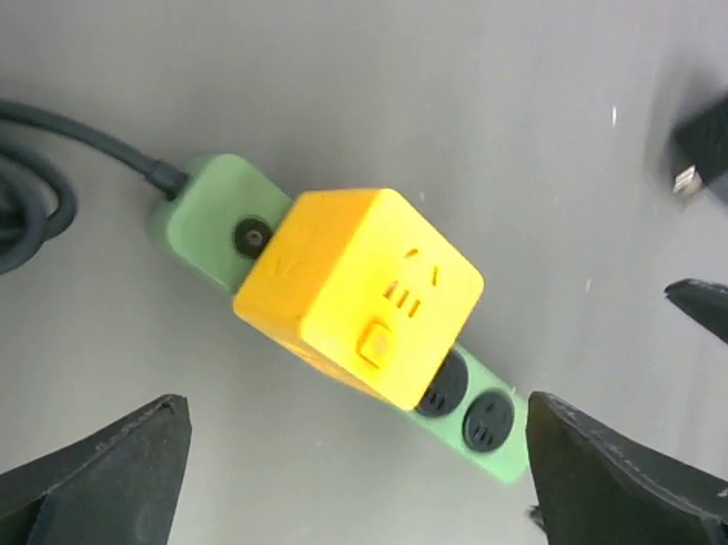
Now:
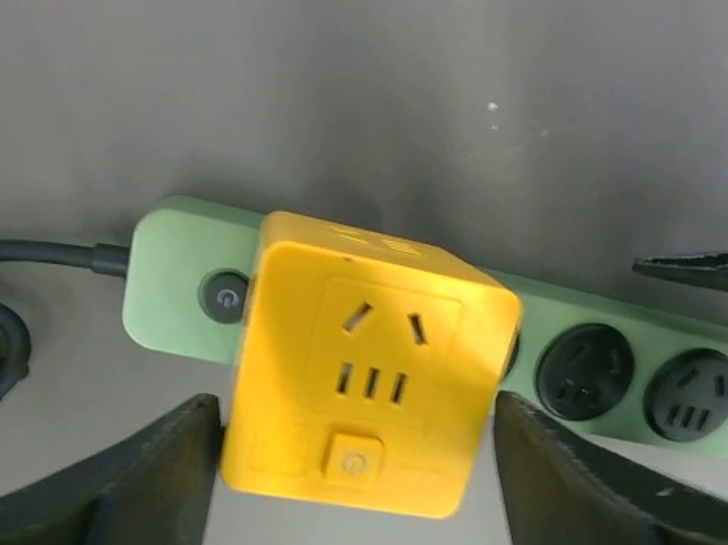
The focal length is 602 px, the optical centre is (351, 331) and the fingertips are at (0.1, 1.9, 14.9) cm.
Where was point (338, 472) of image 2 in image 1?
[370, 348]
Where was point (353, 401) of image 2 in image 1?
[390, 305]
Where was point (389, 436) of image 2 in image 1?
[400, 336]
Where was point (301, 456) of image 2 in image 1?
[346, 331]
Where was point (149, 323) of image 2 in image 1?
[187, 235]
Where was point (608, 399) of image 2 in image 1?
[447, 407]
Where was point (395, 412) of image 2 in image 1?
[408, 322]
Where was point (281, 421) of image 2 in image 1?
[350, 299]
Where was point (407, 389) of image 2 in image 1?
[418, 310]
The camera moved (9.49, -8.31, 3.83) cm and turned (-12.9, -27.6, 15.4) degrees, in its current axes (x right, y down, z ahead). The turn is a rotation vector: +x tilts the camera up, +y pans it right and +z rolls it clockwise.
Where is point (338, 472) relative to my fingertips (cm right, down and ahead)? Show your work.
Same point in image 1: (370, 348)
Lens distortion: small
With the camera's turn undone = (370, 348) rotated by (12.9, 27.6, -15.4) degrees = (676, 151)
Shift in x = 676 - 338 = 338 px
Pixels from centre = 676 - 351 = 325 px
Depth = (focal length × move right - pixels from centre × move ahead) / shift = (602 × 9.49 - 325 × 3.83) / 338 = (5712.98 - 1244.75) / 338 = 4468.23 / 338 = 13.2 cm
Right of the camera = (x - centre x) × depth / focal length = (338 - 351) × 13.2 / 602 = -0.3 cm
Down from the camera = (y - centre y) × depth / focal length = (472 - 331) × 13.2 / 602 = 3.1 cm
Offset = (right, down, depth) - fingertips = (-0.3, 3.1, 13.2) - (0.1, 1.9, 14.9) = (-0.4, 1.2, -1.7) cm
Would closing now pinch that exact spot? yes
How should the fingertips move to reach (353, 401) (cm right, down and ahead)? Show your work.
Same point in image 1: (390, 305)
Lens distortion: small
With the camera's turn undone = (390, 305) rotated by (12.9, 27.6, -15.4) degrees = (691, 91)
Shift in x = 691 - 353 = 338 px
Pixels from centre = 691 - 351 = 340 px
Depth = (focal length × move right - pixels from centre × move ahead) / shift = (602 × 9.49 - 340 × 3.83) / 338 = (5712.98 - 1302.2) / 338 = 4410.78 / 338 = 13.0 cm
Right of the camera = (x - centre x) × depth / focal length = (353 - 351) × 13.0 / 602 = 0.0 cm
Down from the camera = (y - centre y) × depth / focal length = (401 - 331) × 13.0 / 602 = 1.5 cm
Offset = (right, down, depth) - fingertips = (0.0, 1.5, 13.0) - (0.1, 1.9, 14.9) = (-0.1, -0.4, -1.9) cm
Would closing now pinch that exact spot? maybe
